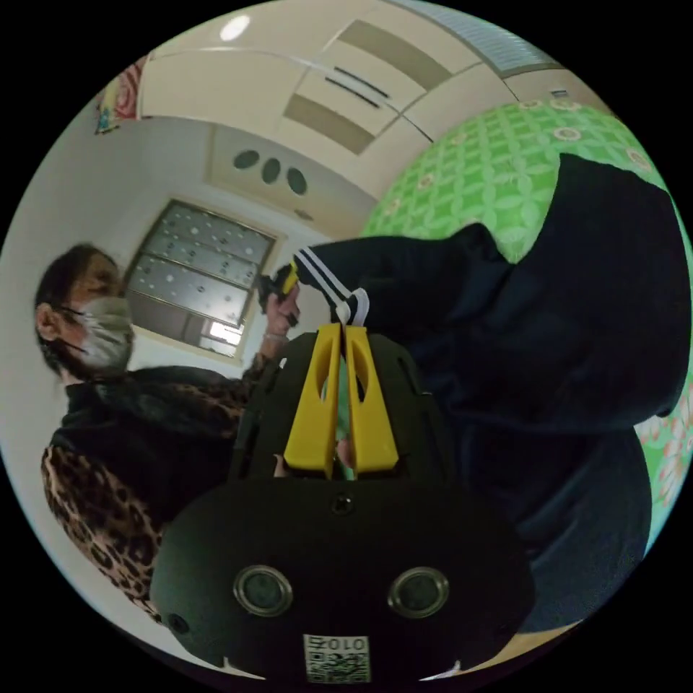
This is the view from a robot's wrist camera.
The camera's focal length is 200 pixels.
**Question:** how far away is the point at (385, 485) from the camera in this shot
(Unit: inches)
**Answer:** 1.9

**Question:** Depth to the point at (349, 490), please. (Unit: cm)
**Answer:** 4.8

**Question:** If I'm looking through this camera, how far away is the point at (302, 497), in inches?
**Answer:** 1.8

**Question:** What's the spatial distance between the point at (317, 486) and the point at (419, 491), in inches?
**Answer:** 1.1

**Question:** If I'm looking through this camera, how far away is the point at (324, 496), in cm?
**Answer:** 4.7

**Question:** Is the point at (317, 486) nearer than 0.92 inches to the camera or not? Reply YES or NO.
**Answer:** NO

